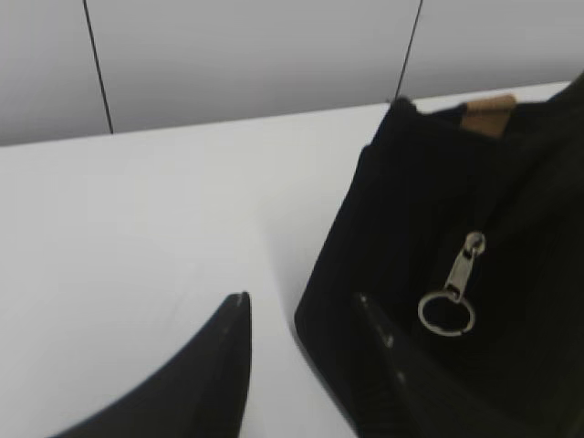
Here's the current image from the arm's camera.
Right now, the bag seen at 402,342 is 3.3cm from the gripper tips.
